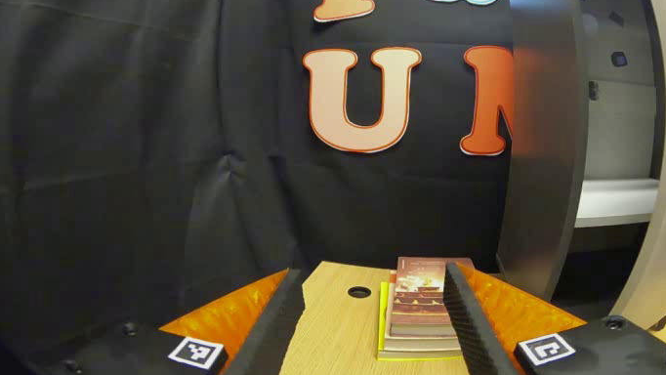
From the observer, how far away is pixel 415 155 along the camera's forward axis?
75.8 centimetres

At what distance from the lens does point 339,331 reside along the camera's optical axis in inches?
22.64

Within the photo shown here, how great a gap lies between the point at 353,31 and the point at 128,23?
0.59m

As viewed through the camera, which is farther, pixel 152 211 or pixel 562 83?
pixel 152 211

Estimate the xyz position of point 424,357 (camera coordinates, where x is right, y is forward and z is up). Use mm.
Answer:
(145, 467, -358)

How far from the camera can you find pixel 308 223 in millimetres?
922

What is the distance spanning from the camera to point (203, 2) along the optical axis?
2.332ft

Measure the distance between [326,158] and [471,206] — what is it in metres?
0.41

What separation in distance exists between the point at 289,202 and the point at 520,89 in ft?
2.32

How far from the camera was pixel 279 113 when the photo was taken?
861 mm

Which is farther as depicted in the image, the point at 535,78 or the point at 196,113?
the point at 196,113

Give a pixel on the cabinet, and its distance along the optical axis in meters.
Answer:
(543,98), 0.378 meters

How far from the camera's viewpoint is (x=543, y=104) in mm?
384

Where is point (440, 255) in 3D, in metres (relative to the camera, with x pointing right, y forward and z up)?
(0.289, 0.815, -0.224)

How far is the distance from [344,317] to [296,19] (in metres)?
0.87

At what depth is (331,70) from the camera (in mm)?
765

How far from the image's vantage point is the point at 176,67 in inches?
27.32

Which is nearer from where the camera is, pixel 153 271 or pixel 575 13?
pixel 575 13
